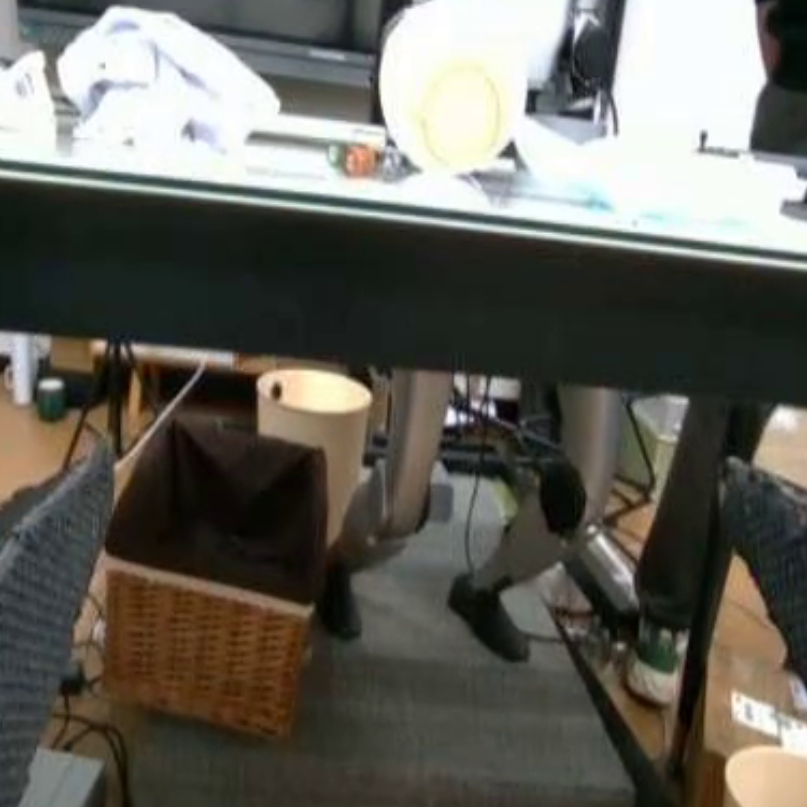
**Question:** The wicker basket — real length (centimetres)? A rough figure will do.
**Answer:** 28 cm

**Question:** What's the z-distance of the wicker basket from the camera (centimetres)? A rough figure will do.
**Answer:** 102 cm

